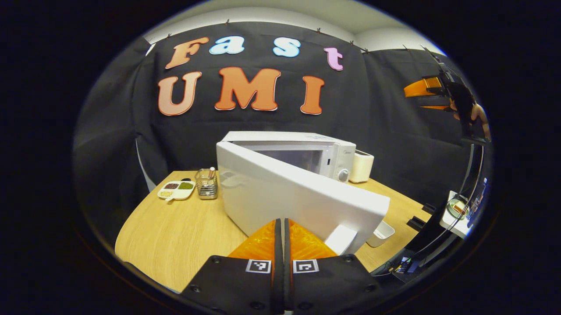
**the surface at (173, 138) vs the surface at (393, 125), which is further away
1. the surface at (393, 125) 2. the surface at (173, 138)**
1. the surface at (393, 125)

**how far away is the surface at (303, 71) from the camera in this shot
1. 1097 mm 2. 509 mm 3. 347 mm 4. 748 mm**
4. 748 mm

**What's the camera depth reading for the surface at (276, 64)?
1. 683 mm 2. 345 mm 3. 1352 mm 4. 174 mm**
1. 683 mm

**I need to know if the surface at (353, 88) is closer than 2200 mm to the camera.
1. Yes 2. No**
1. Yes

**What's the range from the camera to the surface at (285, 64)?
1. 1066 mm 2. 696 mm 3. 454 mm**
2. 696 mm

